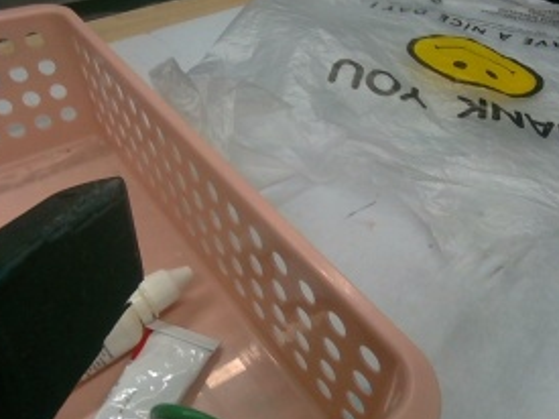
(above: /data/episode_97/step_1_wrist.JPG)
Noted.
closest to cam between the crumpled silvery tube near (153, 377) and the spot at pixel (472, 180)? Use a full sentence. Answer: The nearer to the camera, of the crumpled silvery tube near (153, 377) and the spot at pixel (472, 180), is the crumpled silvery tube near (153, 377).
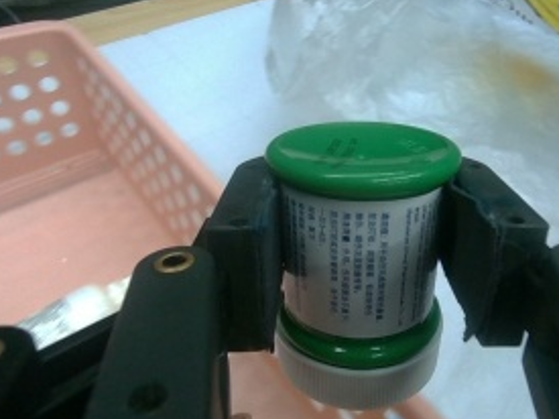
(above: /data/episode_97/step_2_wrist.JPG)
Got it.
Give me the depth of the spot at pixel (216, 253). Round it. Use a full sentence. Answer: From the lens, the spot at pixel (216, 253) is about 0.07 m away.
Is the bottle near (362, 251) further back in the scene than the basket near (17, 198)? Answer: No
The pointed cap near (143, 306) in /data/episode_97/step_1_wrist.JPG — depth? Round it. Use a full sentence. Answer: The camera's distance to the pointed cap near (143, 306) in /data/episode_97/step_1_wrist.JPG comes out to 0.20 m.
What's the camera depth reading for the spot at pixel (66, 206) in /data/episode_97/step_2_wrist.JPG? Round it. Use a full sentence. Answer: From where the picture was taken, the spot at pixel (66, 206) in /data/episode_97/step_2_wrist.JPG is about 0.28 m away.
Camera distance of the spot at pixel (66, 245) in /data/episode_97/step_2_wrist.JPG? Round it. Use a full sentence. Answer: The distance between the lens and the spot at pixel (66, 245) in /data/episode_97/step_2_wrist.JPG is 0.26 m.
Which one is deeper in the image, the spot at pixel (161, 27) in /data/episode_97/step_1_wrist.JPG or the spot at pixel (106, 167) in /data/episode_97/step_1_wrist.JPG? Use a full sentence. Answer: Checking the spot at pixel (106, 167) in /data/episode_97/step_1_wrist.JPG against the spot at pixel (161, 27) in /data/episode_97/step_1_wrist.JPG, the farther from the camera turns out to be the spot at pixel (161, 27) in /data/episode_97/step_1_wrist.JPG.
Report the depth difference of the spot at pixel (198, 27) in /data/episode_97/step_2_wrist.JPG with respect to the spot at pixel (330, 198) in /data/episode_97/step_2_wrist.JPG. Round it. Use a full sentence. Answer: Seen from the camera, the spot at pixel (198, 27) in /data/episode_97/step_2_wrist.JPG lies further off than the spot at pixel (330, 198) in /data/episode_97/step_2_wrist.JPG by about 0.34 m.
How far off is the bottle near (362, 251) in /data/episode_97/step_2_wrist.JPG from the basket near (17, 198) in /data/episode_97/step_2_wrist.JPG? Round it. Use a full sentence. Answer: Going straight from the basket near (17, 198) in /data/episode_97/step_2_wrist.JPG to the bottle near (362, 251) in /data/episode_97/step_2_wrist.JPG covers 0.26 m.
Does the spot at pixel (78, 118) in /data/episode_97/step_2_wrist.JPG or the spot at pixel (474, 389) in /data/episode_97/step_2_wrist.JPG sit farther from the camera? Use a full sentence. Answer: Comparing the spot at pixel (474, 389) in /data/episode_97/step_2_wrist.JPG and the spot at pixel (78, 118) in /data/episode_97/step_2_wrist.JPG, the more distant object is the spot at pixel (78, 118) in /data/episode_97/step_2_wrist.JPG.
